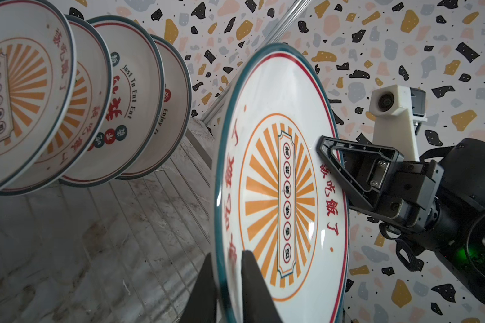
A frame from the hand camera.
Prompt: What is the distance between the camera and the plate located at [7, 49] in centimeters? No need to be exact. Leave out the unit.
Response: 20

Prompt: How far do the fingertips need to slide left or right to match up with the plate located at [7, 49] in centimeters? No need to be exact. Leave out the unit. Positive means left.
Response: +21

Prompt: Looking at the wrist feed, should the fingers be moved up or down to point at the plate located at [7, 49]?
Response: up

